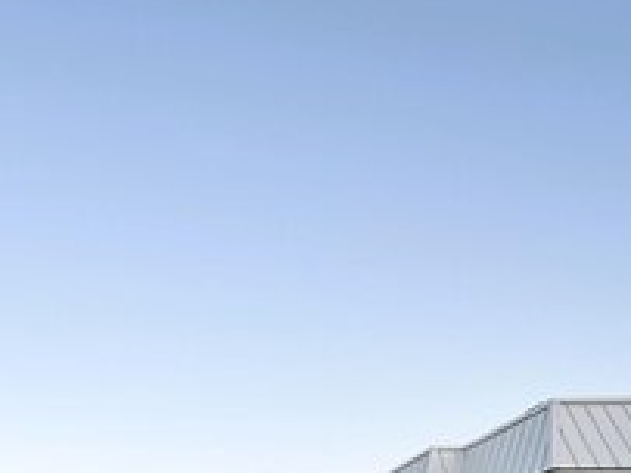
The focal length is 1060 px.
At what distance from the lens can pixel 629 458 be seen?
80.7 feet

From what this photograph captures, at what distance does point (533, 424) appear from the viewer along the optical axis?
25871 mm

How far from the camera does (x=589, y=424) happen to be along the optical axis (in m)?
25.2

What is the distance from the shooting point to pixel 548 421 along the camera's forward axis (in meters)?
25.1
